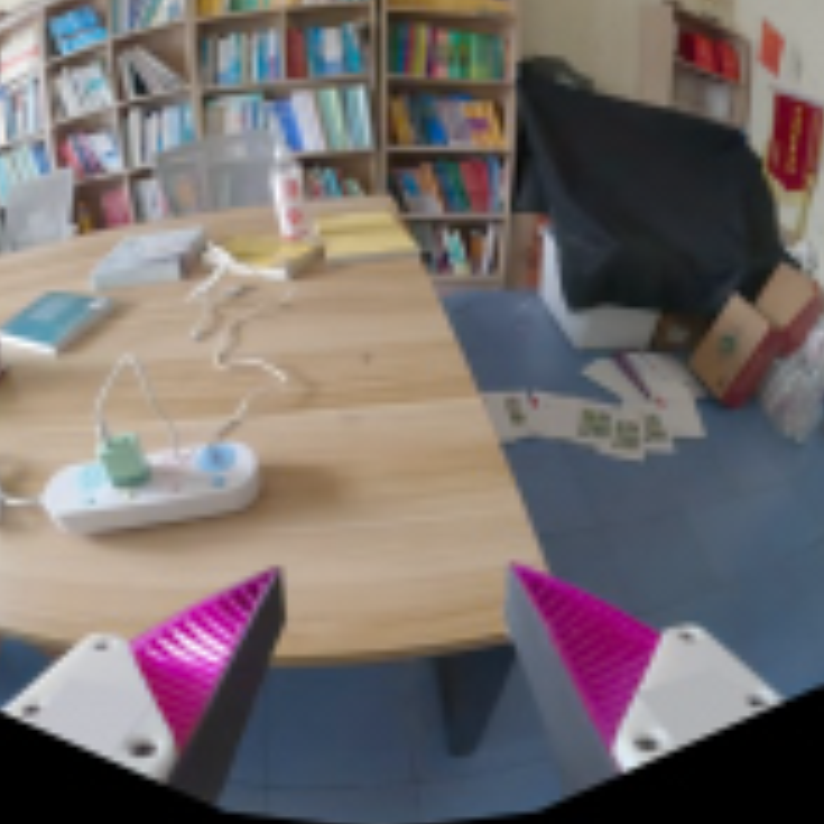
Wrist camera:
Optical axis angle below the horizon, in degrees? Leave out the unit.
40
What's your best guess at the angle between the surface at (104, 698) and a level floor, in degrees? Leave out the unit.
34
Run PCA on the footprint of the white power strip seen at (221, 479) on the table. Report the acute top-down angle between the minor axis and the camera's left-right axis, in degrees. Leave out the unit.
68
